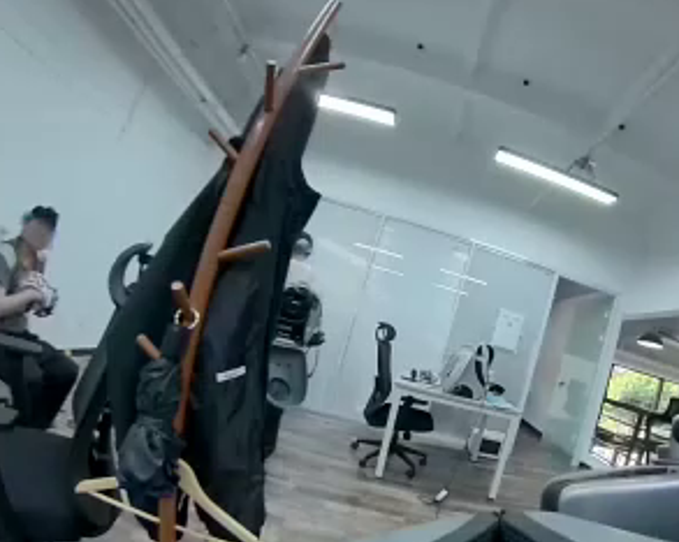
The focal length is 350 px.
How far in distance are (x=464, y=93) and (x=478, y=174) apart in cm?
104.4

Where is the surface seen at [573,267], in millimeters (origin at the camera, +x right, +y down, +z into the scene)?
(2783, -146, 3640)

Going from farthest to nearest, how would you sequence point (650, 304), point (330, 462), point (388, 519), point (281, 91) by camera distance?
point (650, 304)
point (330, 462)
point (388, 519)
point (281, 91)

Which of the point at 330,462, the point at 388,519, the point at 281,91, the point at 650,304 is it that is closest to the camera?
the point at 281,91

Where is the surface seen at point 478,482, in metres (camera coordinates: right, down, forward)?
(1.078, 1.828, 2.485)

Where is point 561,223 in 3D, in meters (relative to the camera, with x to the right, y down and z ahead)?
(2.664, -0.709, 3.783)

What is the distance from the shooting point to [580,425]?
3311 mm

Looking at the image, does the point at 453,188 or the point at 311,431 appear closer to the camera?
the point at 311,431

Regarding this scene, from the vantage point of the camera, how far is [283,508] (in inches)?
71.16

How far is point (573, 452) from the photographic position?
3236 millimetres

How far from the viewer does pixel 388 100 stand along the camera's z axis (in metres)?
4.081

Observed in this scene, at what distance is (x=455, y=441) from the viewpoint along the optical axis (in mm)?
3347

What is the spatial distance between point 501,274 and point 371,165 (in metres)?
2.045

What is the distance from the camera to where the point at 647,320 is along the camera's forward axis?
3.209 meters

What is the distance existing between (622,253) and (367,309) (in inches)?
132.20

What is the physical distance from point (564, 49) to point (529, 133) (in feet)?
3.623

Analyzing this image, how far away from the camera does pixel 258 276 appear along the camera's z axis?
711 mm

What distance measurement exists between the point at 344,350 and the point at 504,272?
2.093m

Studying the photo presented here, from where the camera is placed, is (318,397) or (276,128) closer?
(276,128)

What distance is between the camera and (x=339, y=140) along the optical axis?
14.770 ft

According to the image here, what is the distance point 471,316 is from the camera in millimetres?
3816

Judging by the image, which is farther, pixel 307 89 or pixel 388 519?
pixel 388 519

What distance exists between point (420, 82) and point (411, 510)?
397.8 centimetres
